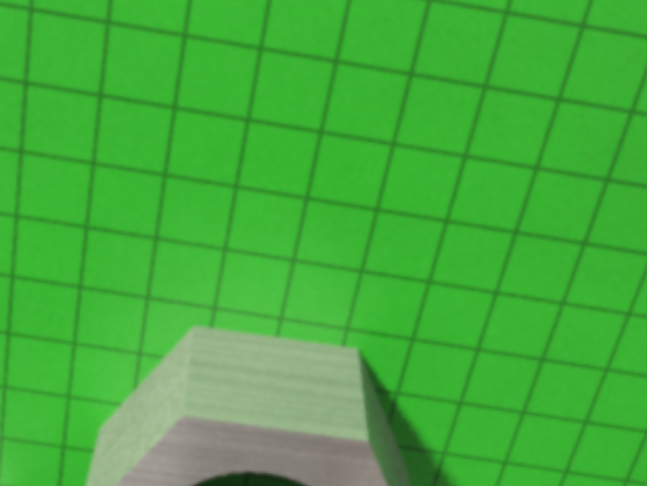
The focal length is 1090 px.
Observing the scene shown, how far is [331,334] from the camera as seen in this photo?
5.76 inches

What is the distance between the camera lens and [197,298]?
14.3 centimetres

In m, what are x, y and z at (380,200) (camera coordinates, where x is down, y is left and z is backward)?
(-0.005, -0.007, -0.137)

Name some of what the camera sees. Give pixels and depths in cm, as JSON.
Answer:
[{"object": "nut", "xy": [254, 426], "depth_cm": 12.8}]

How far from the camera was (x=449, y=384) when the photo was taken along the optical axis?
151mm

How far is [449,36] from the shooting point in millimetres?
128

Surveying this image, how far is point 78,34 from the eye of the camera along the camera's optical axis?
4.96 inches

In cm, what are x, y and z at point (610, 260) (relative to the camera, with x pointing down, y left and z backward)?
(0.2, -3.7, -14.2)

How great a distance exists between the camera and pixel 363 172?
136mm

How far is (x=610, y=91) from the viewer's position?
0.132m

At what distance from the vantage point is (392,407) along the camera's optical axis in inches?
5.99
